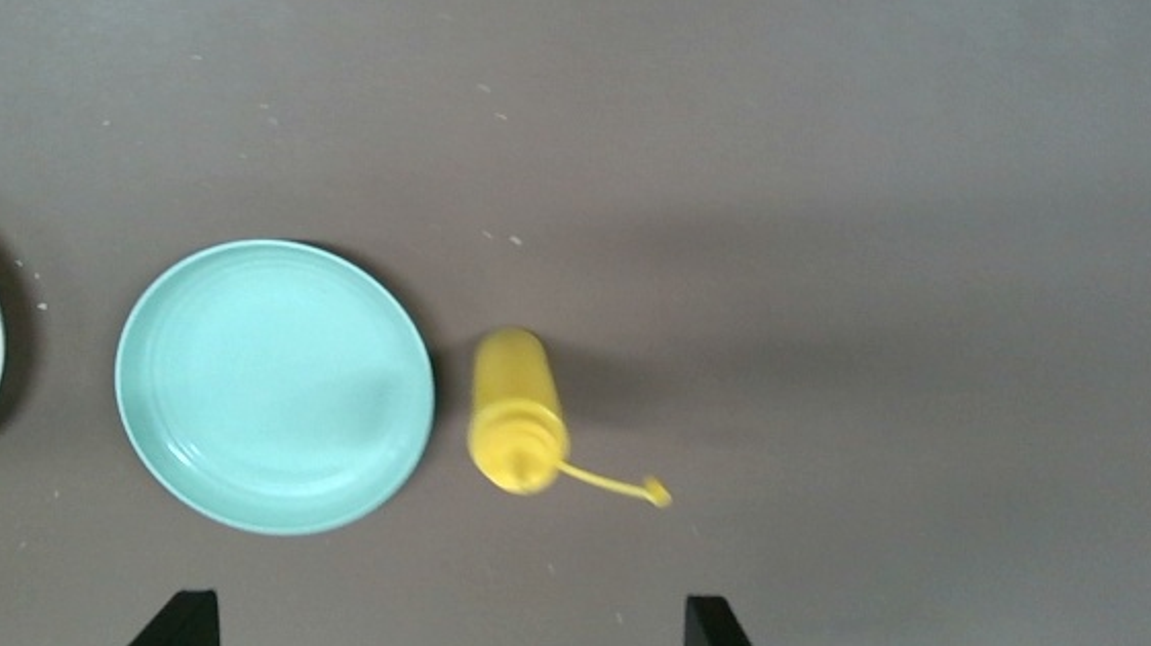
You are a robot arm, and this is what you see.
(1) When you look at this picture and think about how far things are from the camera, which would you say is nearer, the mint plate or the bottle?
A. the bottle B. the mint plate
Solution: A
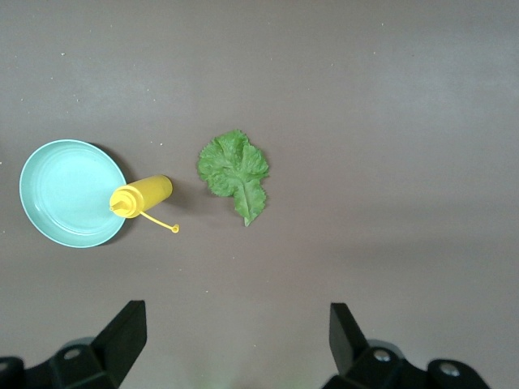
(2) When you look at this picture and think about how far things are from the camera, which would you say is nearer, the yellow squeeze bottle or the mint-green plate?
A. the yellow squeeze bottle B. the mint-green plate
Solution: A
